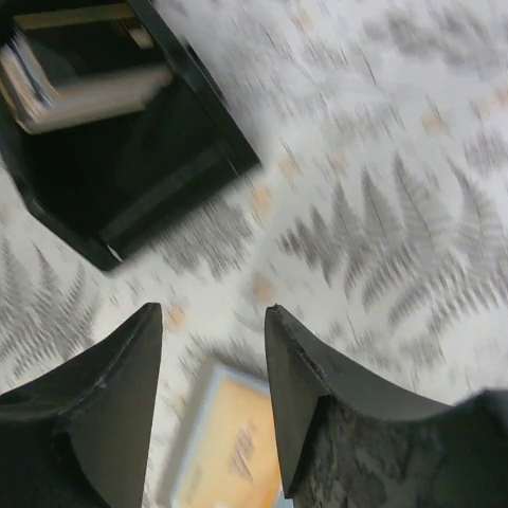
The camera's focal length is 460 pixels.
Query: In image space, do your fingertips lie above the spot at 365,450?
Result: yes
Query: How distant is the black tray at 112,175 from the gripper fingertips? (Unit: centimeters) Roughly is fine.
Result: ~21 centimeters
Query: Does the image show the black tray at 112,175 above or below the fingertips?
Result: above
